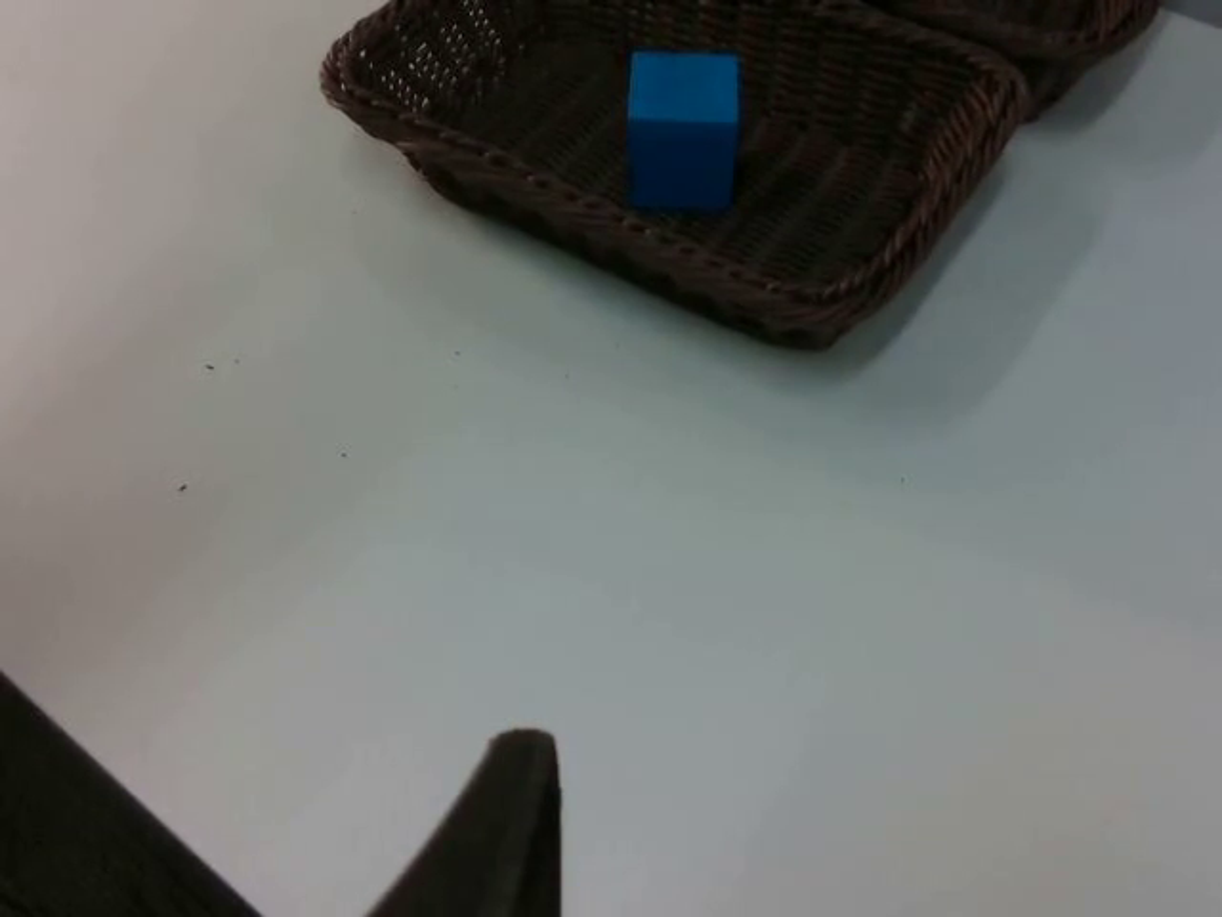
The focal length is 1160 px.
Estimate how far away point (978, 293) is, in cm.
53.3
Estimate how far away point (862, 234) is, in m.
0.535
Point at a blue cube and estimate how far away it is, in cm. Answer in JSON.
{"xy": [680, 94], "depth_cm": 52.0}
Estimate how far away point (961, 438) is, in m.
0.483
